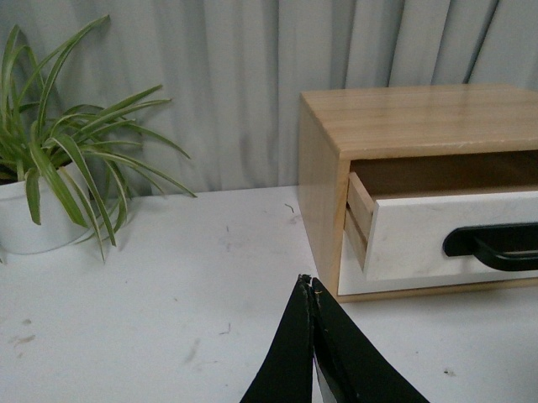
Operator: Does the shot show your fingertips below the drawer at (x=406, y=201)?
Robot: yes
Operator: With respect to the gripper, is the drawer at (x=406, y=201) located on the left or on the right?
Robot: right
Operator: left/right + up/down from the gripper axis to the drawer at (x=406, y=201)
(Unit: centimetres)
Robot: 9.8 centimeters to the right and 5.8 centimeters down
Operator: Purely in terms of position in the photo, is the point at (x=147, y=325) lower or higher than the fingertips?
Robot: lower
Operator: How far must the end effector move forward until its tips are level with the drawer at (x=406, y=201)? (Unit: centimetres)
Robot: about 14.9 centimeters
